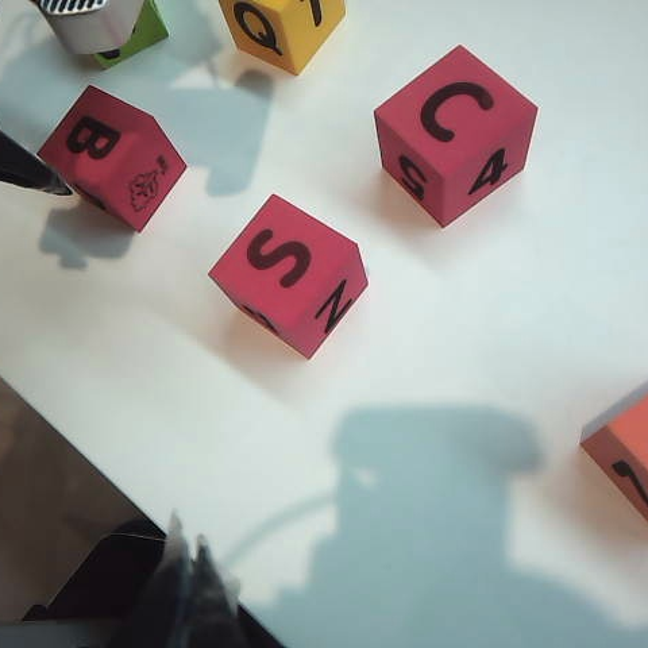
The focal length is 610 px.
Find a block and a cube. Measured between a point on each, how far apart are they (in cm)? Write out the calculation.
Block: pixel (454, 131), depth ~ 27.6 cm
Cube: pixel (110, 149), depth ~ 33.0 cm
Offset across the image ~ 16.7 cm
Depth offset = 33.0 - 27.6 = 5.4 cm
Total distance = sqrt(offset across the image**2 + depth offset**2) = sqrt(16.7**2 + 5.4**2) = 17.6 cm
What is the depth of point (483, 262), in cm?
30.5
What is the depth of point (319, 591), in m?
0.28
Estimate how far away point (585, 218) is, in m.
0.30
